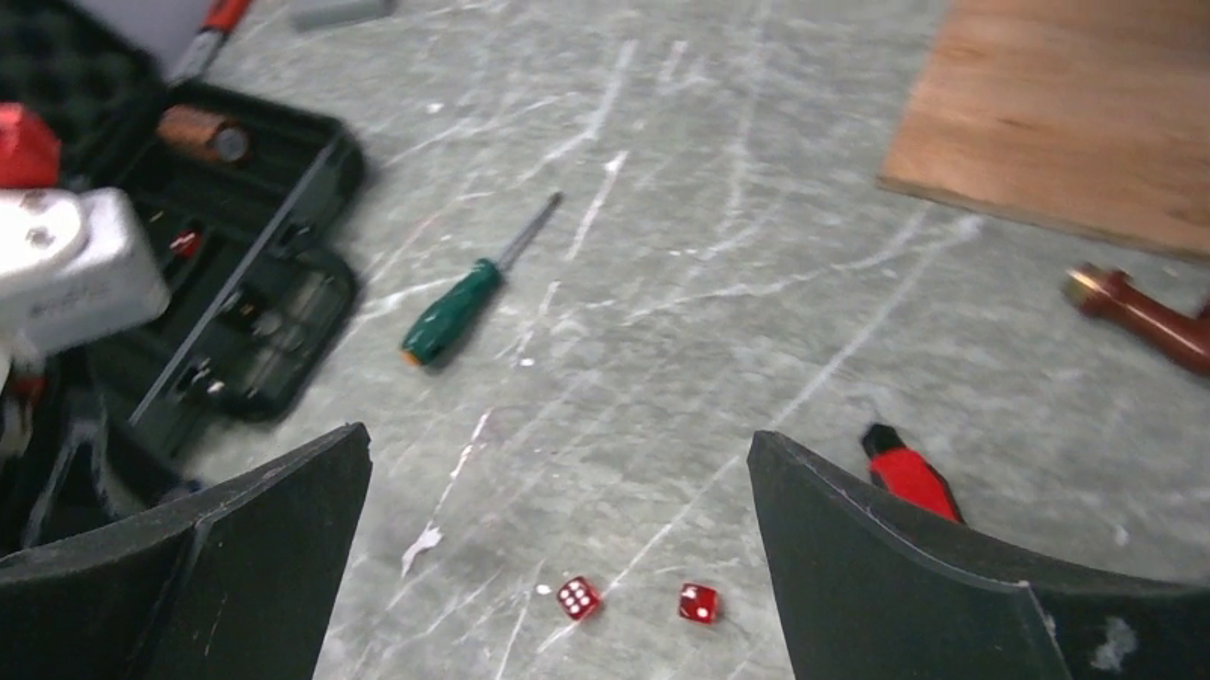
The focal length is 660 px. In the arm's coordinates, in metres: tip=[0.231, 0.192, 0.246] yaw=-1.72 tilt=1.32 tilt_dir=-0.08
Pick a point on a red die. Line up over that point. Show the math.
Red die: at (695, 608)
Going straight down, the gripper lands at: (687, 573)
Error right in the picture ≈ 0.005 m
Error up in the picture ≈ -0.018 m
Picture right, in the arm's axes = (cos(yaw), sin(yaw)) = (cos(-1.72), sin(-1.72)) = (-0.149, -0.989)
Picture up, in the arm's axes = (-sin(yaw), cos(yaw)) = (0.989, -0.149)
Move = error right · picture right + error up · picture up = 0.005 · (-0.149, -0.989) + (-0.018) · (0.989, -0.149) = (-0.019, -0.002) m
New position = tip + move = (0.231, 0.192) + (-0.019, -0.002) = (0.212, 0.190) m
Distance to move = √((-0.019)² + (-0.002)²) = 0.019 m
Already lined up (within 0.02 m)? 0.019 < 0.02, so yes
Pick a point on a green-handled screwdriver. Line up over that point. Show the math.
Green-handled screwdriver: at (447, 318)
Going straight down, the gripper lands at: (687, 573)
Error right in the picture ≈ -0.144 m
Error up in the picture ≈ 0.164 m
Picture right, in the arm's axes = (cos(yaw), sin(yaw)) = (cos(-1.72), sin(-1.72)) = (-0.149, -0.989)
Picture up, in the arm's axes = (-sin(yaw), cos(yaw)) = (0.989, -0.149)
Move = error right · picture right + error up · picture up = -0.144 · (-0.149, -0.989) + 0.164 · (0.989, -0.149) = (0.184, 0.118) m
New position = tip + move = (0.231, 0.192) + (0.184, 0.118) = (0.415, 0.310) m
Distance to move = √(0.184² + 0.118²) = 0.219 m
Already lined up (within 0.02 m)? 0.219 ≥ 0.02, so no
